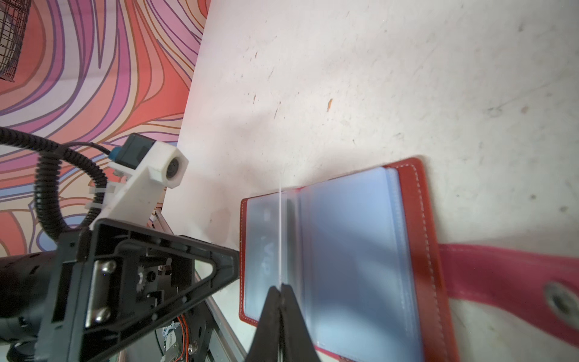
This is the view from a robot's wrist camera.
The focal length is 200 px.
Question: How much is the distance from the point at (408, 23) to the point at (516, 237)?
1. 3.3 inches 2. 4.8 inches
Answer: 2. 4.8 inches

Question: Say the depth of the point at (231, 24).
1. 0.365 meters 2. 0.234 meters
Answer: 1. 0.365 meters

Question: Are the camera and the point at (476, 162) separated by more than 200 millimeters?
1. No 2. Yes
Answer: 1. No

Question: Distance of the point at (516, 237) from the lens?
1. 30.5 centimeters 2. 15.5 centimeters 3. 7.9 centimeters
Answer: 3. 7.9 centimeters

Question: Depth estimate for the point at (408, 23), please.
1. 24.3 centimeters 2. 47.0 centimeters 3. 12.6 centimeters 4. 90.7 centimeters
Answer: 3. 12.6 centimeters

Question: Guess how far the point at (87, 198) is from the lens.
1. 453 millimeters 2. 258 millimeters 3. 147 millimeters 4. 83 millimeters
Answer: 1. 453 millimeters

